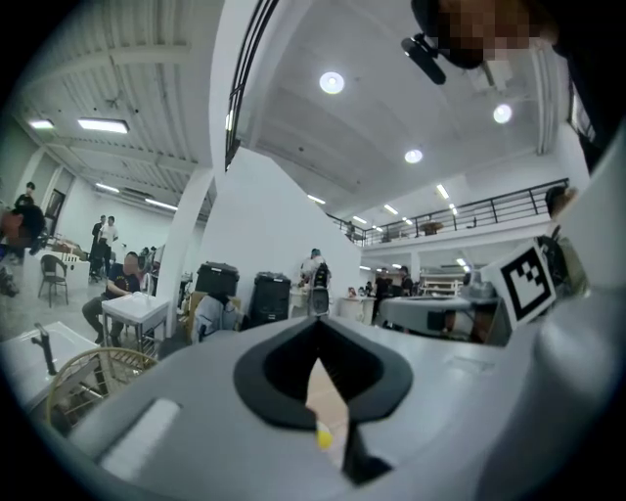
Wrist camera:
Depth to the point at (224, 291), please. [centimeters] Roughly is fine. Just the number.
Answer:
176
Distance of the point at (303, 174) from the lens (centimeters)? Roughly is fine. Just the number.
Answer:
669
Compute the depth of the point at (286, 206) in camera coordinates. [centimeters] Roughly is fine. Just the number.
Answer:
319
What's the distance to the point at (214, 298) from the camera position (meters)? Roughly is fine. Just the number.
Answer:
1.27
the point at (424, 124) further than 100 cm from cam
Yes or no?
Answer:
Yes
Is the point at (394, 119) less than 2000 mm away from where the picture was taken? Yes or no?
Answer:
No
